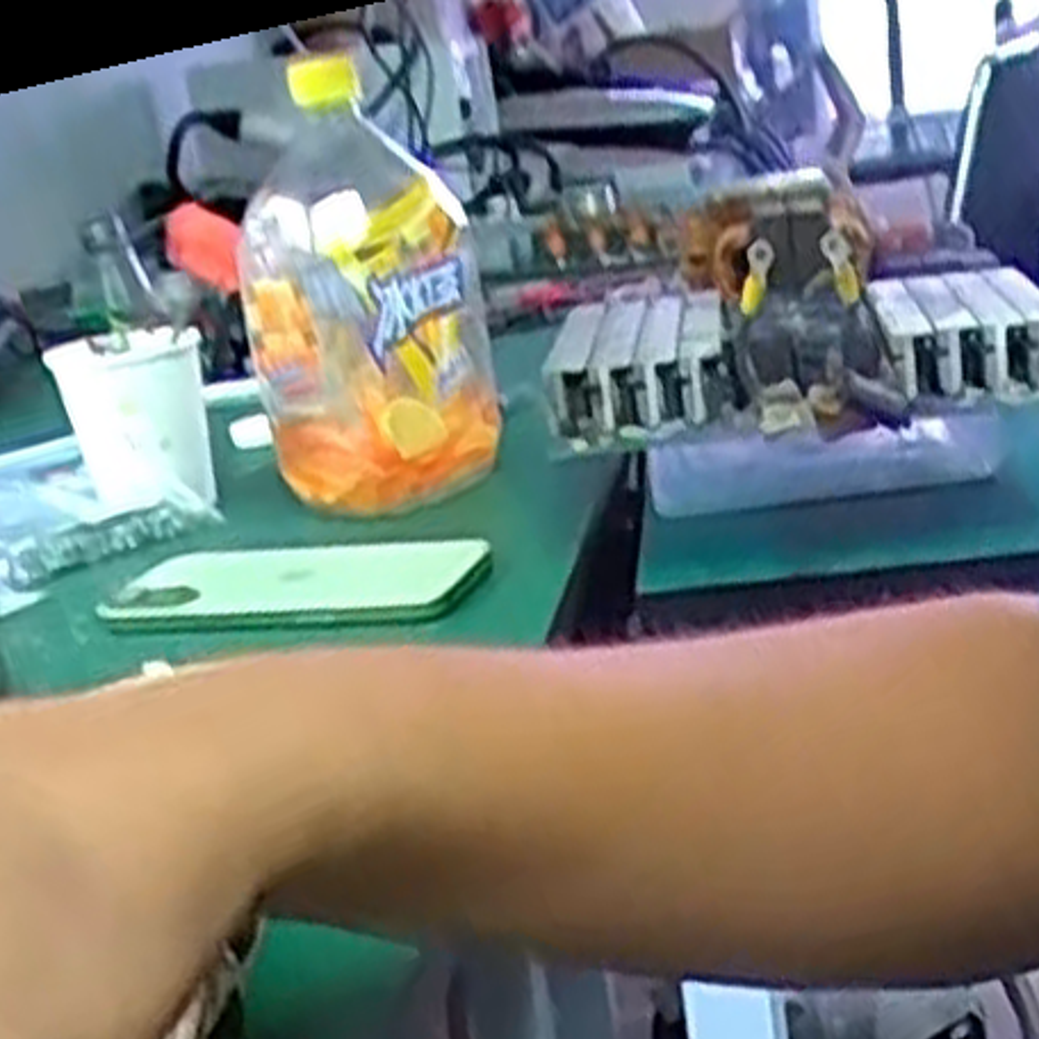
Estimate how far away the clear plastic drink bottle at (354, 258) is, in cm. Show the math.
Opposite edges: (315, 55), (401, 511)
Physical size across the line of sight ≈ 21.2 cm
Size in pixels = √((401 - 315)² + (511 - 55)²) = 464 px
Focal length ≈ 1630 px
Depth = focal length · physical size / size in pixels = 1630 · 21.2 / 464 = 74.5 cm
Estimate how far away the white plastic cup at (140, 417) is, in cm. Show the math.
Opposite edges: (134, 331), (134, 500)
Physical size across the line of sight ≈ 8.0 cm
Size in pixels = 500 - 331 = 169 px
Depth = focal length · physical size / size in pixels = 1630 · 8.0 / 169 = 77.2 cm
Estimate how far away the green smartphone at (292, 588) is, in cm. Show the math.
Opposite edges: (97, 605), (475, 585)
Physical size across the line of sight ≈ 14.9 cm
Size in pixels = √((475 - 97)² + (605 - 585)²) = 379 px
Depth = focal length · physical size / size in pixels = 1630 · 14.9 / 379 = 64.1 cm
